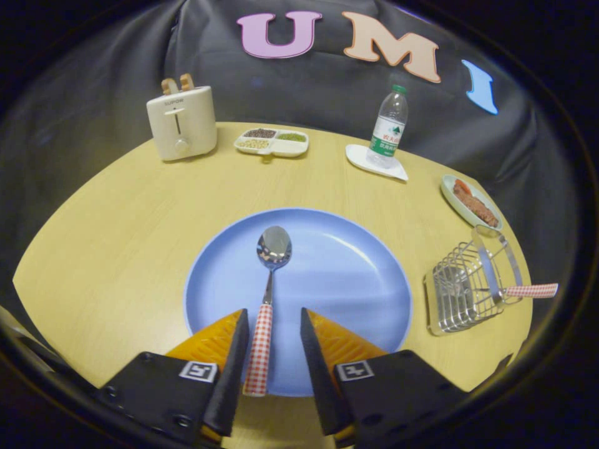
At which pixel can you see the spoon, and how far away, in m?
(267, 293), 0.162 m

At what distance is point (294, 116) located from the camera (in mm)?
608

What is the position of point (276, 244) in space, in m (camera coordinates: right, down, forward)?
(-0.024, 0.024, 0.206)

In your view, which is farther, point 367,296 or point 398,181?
point 398,181

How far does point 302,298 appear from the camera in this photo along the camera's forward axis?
17.6 cm

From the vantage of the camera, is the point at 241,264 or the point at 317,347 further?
the point at 241,264

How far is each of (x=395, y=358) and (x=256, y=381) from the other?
3.02 inches

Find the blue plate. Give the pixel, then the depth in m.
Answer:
[350, 274], 0.200 m

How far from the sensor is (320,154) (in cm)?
41.7

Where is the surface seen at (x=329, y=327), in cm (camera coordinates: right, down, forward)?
(2.0, 7.3, 11.1)

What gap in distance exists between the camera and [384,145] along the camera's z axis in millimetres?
374

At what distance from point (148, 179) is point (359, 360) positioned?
0.412 metres

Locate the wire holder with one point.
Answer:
[462, 290]

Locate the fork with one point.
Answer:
(525, 291)

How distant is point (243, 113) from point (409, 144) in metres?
0.601

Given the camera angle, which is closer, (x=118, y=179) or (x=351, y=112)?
(x=118, y=179)

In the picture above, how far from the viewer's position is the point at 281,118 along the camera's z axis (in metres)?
0.620

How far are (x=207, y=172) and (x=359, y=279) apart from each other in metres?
0.305

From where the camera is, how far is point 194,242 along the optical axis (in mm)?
212

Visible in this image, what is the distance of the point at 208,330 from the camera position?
0.329ft

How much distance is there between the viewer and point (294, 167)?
361 mm
